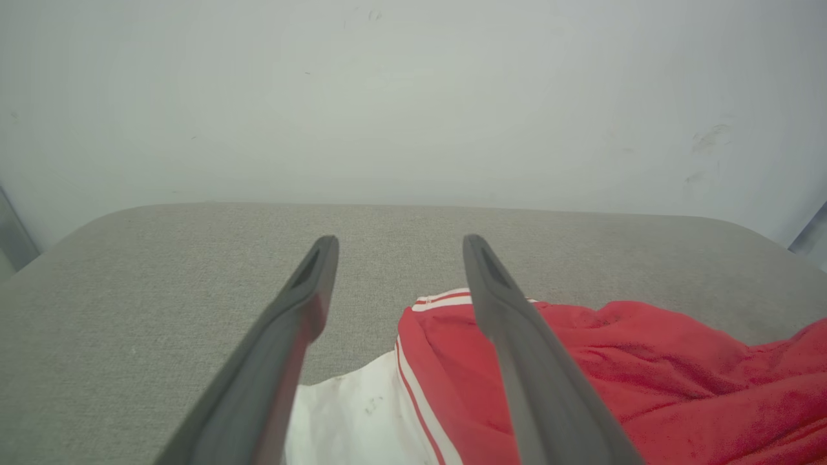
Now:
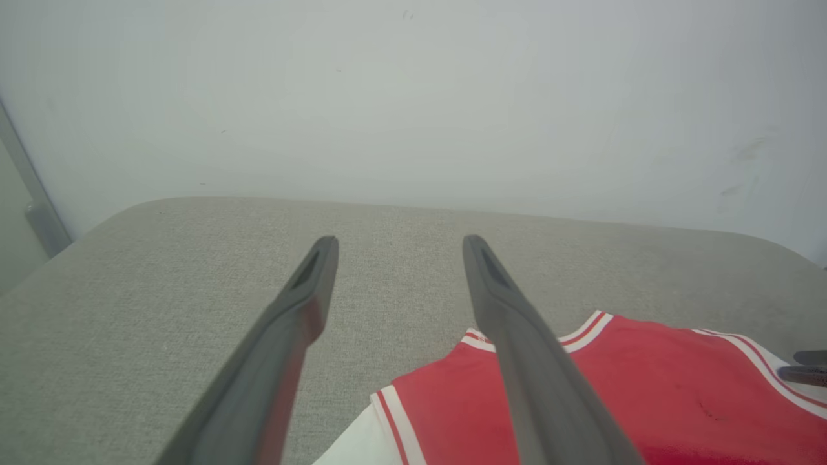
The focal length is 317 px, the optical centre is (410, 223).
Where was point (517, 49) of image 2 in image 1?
[482, 47]
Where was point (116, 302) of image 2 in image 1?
[84, 310]
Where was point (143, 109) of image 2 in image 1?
[110, 118]
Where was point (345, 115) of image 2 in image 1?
[317, 117]
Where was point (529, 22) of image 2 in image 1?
[492, 21]
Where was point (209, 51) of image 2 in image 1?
[175, 58]
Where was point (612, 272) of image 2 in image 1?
[578, 258]
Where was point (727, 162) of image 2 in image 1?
[689, 150]
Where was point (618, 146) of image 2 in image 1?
[585, 139]
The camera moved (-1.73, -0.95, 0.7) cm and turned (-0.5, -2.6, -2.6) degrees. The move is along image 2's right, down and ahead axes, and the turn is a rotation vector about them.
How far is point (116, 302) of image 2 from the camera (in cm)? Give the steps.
In image 1: (84, 310)
Lens distortion: too large to triangulate
Estimated depth ≈ 27.4 cm
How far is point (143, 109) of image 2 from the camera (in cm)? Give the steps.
In image 1: (110, 118)
Lens distortion: too large to triangulate
Estimated depth ≈ 53.8 cm
